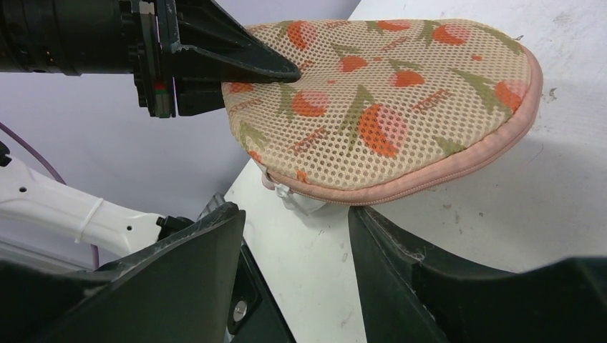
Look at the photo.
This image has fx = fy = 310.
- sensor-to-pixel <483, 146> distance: 12.5 centimeters
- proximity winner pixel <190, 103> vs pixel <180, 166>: pixel <190, 103>
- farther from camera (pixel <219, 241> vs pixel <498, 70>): pixel <498, 70>
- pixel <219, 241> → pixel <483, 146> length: 10.9 centimeters
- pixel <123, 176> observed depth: 68.1 centimeters
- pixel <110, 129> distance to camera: 64.1 centimeters
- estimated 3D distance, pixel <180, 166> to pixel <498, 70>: 68.7 centimeters
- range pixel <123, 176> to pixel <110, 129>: 10.7 centimeters
